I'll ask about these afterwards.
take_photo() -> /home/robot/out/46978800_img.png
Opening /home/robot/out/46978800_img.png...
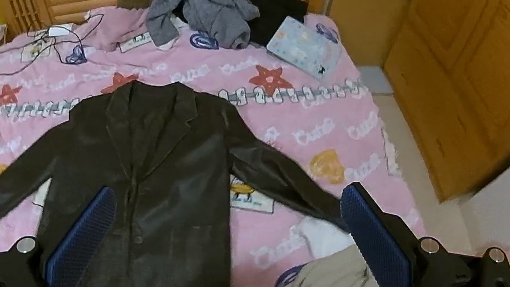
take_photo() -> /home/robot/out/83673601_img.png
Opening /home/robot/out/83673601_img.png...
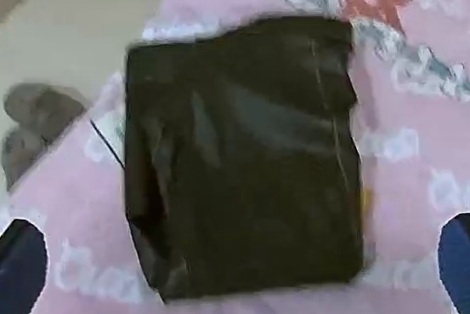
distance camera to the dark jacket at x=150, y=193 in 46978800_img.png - 75 centimetres.
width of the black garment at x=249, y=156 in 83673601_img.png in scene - 31 centimetres.
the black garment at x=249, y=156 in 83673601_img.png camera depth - 66 centimetres.
